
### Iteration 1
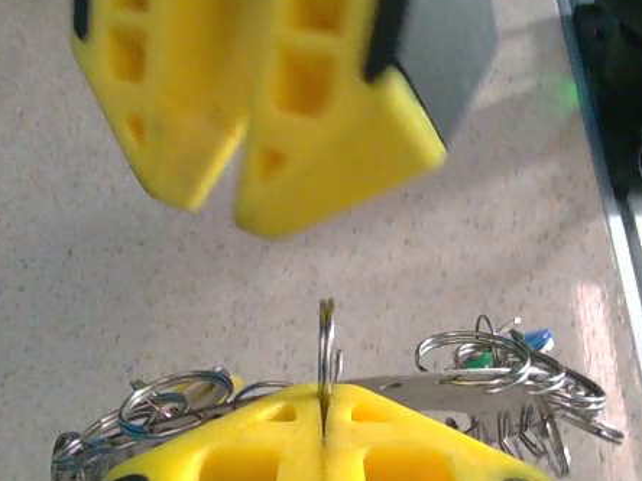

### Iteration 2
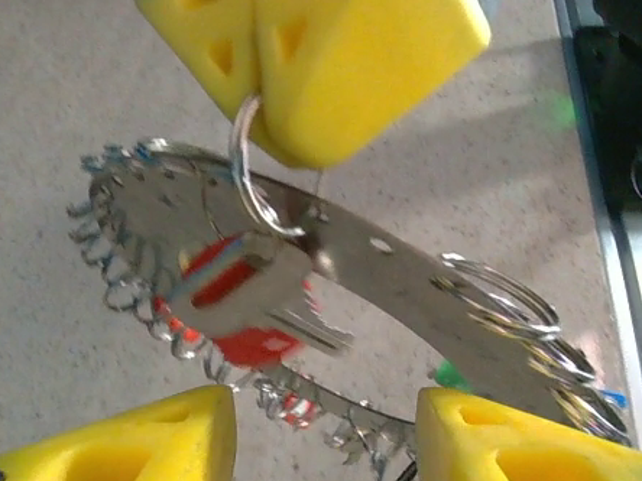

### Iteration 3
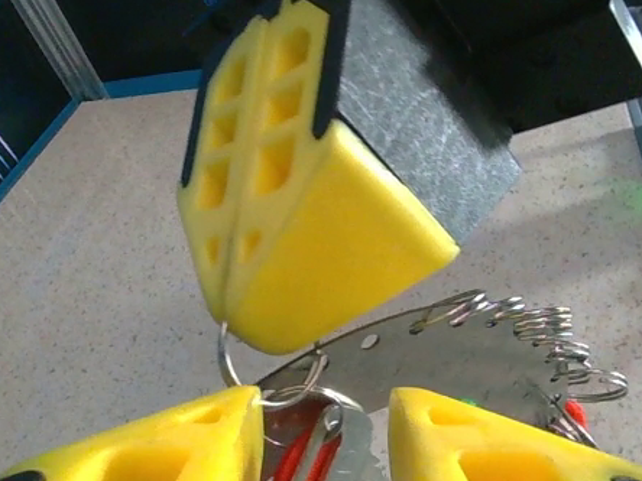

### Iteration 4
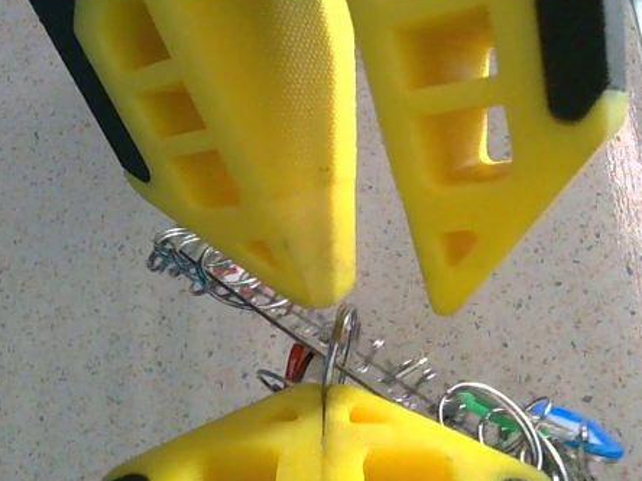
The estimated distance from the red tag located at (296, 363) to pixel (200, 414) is 7cm.
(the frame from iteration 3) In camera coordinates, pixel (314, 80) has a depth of 9cm.
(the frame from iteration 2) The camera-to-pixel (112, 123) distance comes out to 50cm.
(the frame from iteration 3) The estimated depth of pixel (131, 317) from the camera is 50cm.
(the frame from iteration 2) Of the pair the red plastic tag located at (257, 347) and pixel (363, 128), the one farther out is the red plastic tag located at (257, 347).
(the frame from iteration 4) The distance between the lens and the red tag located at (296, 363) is 34cm.
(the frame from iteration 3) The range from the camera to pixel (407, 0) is 10cm.
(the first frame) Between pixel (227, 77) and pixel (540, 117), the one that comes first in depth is pixel (227, 77).
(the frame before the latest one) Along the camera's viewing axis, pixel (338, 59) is 9cm out.
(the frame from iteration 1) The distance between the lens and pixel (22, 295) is 45cm.
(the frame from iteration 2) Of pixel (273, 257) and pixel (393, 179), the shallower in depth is pixel (273, 257).
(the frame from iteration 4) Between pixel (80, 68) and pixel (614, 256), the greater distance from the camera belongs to pixel (614, 256).
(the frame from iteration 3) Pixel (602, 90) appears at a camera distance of 12cm.
